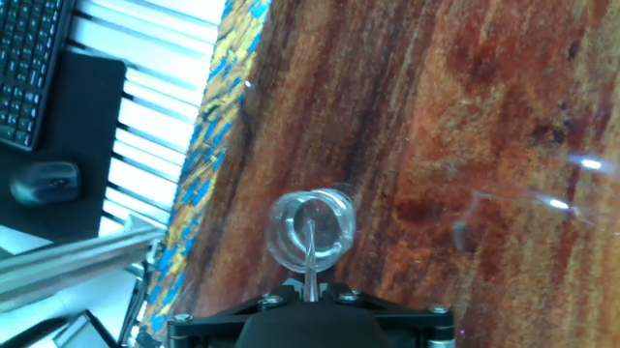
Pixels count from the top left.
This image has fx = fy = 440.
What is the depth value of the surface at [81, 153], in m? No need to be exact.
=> About 0.60 m from the camera.
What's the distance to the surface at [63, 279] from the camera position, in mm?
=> 406 mm, roughly.
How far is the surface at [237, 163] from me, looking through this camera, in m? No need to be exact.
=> It's about 0.55 m away.
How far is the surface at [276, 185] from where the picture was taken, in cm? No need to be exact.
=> The camera is 54 cm from the surface at [276, 185].
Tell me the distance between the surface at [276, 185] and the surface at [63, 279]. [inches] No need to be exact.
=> Close to 10 in.
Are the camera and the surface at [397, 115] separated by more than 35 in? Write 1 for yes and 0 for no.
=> 0
